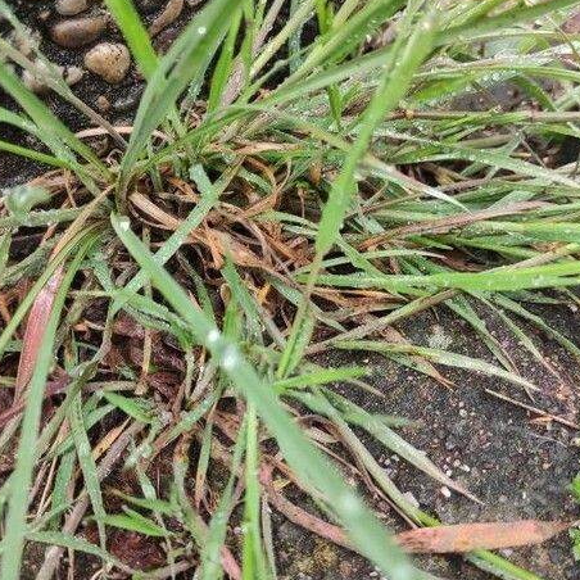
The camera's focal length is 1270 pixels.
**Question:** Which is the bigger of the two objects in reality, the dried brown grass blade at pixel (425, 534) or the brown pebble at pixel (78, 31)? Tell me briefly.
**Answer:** The dried brown grass blade, I'd say.

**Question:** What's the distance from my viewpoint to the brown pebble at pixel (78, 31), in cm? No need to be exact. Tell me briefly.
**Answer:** Estimated at 39 centimetres.

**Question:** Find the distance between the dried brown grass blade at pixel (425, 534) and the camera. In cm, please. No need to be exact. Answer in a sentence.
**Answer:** Its depth is about 37 centimetres.

